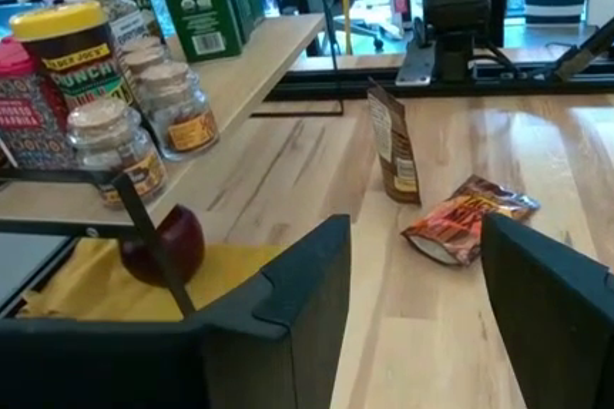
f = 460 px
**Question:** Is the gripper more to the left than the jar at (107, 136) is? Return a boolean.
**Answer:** false

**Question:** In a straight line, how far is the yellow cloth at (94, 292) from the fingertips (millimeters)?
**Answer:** 406 mm

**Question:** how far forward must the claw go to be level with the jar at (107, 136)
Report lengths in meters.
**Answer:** 0.152 m

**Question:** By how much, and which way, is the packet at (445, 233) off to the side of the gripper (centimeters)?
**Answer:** right 6.0 cm

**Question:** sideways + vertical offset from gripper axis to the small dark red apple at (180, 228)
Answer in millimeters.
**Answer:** left 169 mm, down 132 mm

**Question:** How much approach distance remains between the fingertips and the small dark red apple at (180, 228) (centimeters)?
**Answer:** 25.1 cm

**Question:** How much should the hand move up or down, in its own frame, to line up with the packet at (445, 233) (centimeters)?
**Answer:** down 14.6 cm

